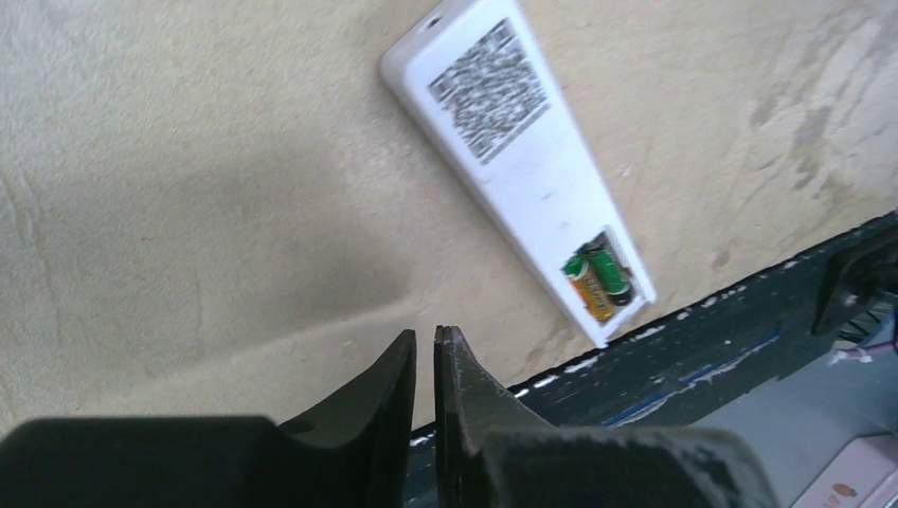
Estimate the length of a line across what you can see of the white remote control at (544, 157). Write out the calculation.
Actual span ≈ 3.7 cm
Endpoints: (483, 206), (579, 131)
Span in the image = √((579 − 483)² + (206 − 131)²) = 122 px
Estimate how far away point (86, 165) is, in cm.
10.5
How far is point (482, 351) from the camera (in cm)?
19.8
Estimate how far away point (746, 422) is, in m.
0.371
